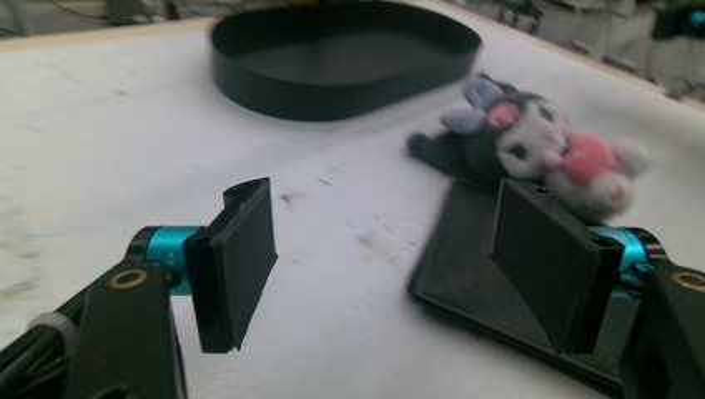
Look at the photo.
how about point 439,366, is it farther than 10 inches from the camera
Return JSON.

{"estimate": false}

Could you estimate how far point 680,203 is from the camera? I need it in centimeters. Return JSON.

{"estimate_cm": 26.8}

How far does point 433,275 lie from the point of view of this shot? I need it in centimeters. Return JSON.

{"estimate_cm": 17.8}

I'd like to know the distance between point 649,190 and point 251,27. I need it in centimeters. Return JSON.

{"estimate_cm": 36.1}

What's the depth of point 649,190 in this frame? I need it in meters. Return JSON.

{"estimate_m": 0.275}

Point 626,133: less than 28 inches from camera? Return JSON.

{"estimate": true}

